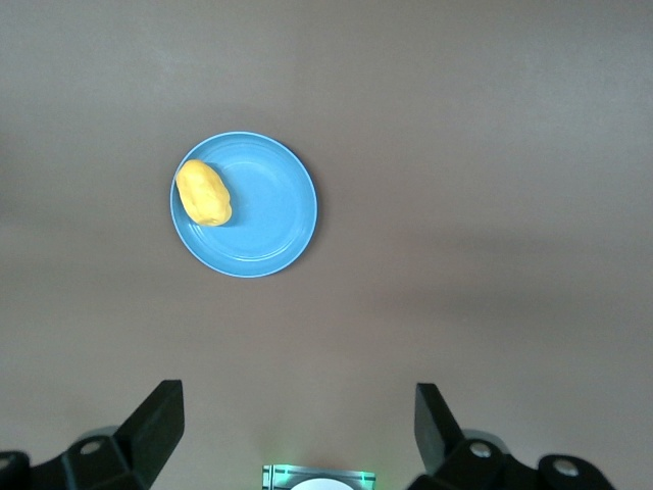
Input: Measure the sideways offset of the plate @ column 268, row 230 from the jaws. Answer in a sentence.
Output: The left/right gap between the gripper fingers and the plate @ column 268, row 230 measures 2.8in to the left.
Input: How far does the arm still need to advance before the fingertips are even with the plate @ column 268, row 230? Answer in a sentence.
Output: The fingertips would come level with the plate @ column 268, row 230 after a forward move of 15.8in.
Input: Find how much the plate @ column 268, row 230 is above or below the end effector axis, per the wrist camera. Answer in a sentence.
Output: Seen from the wrist camera, the plate @ column 268, row 230 sits off the gripper axis vertically, at 1.4in up.
